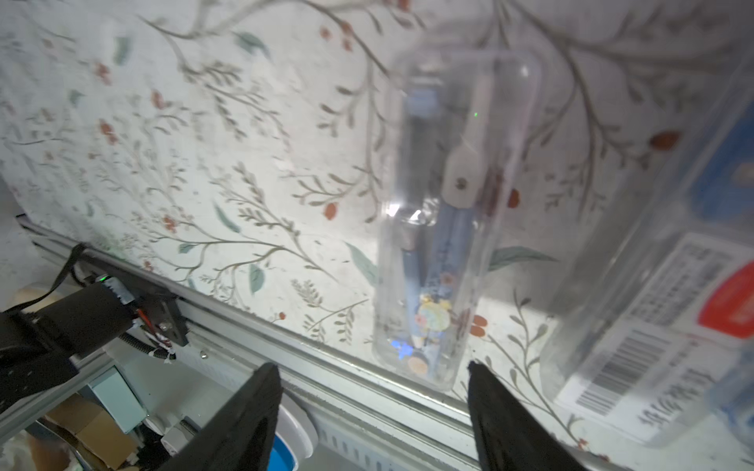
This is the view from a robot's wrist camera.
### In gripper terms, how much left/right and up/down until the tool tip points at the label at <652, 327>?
right 8.6 centimetres, up 2.7 centimetres

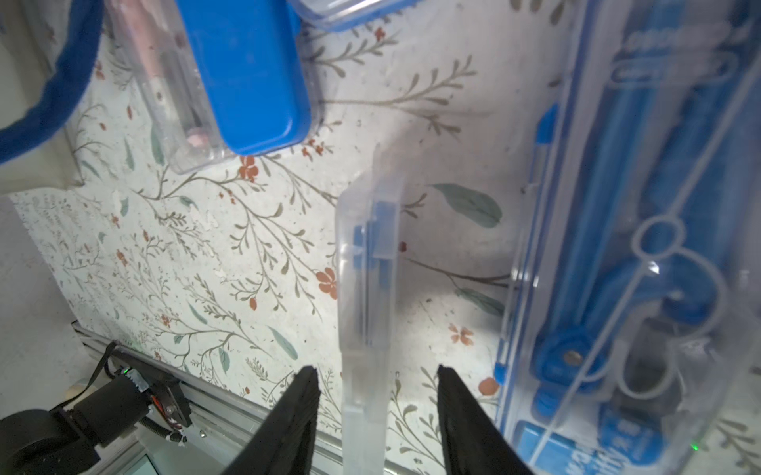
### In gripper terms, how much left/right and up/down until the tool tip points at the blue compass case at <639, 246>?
right 6.7 centimetres, up 5.4 centimetres

